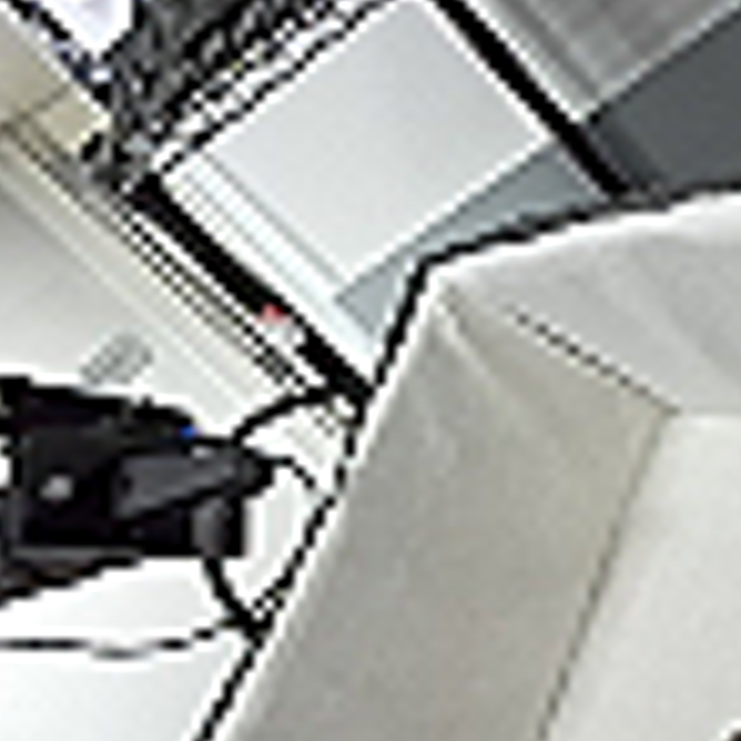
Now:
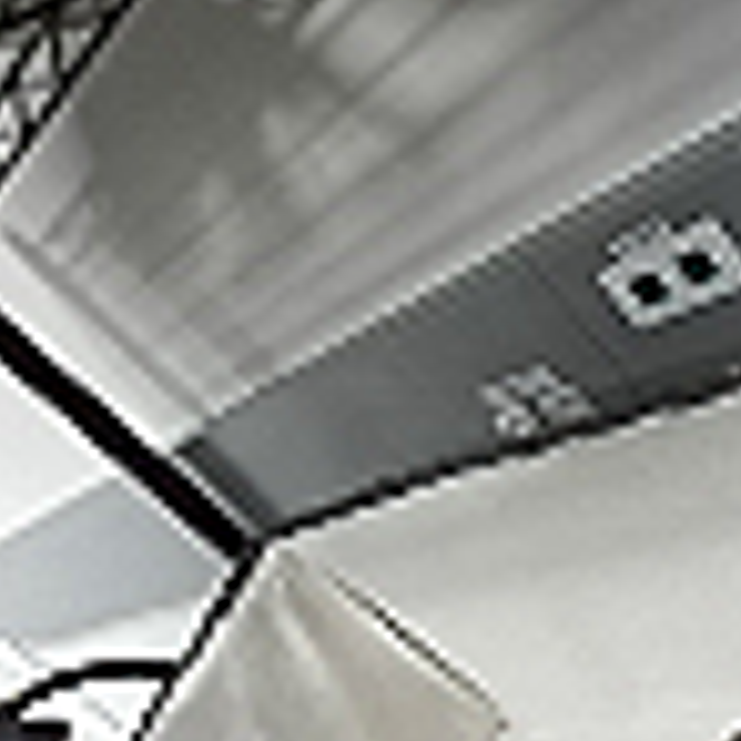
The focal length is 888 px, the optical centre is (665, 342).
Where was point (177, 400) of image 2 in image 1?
[580, 88]
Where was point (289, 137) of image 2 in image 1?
out of view
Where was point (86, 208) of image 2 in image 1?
out of view
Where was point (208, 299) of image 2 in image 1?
out of view
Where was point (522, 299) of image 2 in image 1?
out of view
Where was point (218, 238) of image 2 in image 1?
out of view
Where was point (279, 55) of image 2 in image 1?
out of view
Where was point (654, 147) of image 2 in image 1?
out of view
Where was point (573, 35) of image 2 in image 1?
out of view
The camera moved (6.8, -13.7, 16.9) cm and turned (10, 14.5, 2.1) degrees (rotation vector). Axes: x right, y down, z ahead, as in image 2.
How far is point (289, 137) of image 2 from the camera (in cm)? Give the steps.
Same point in image 1: out of view, so can't triangulate
Estimated depth ≈ 47.5 cm
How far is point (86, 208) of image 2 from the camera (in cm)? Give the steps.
Same point in image 1: out of view, so can't triangulate
Estimated depth ≈ 57.9 cm
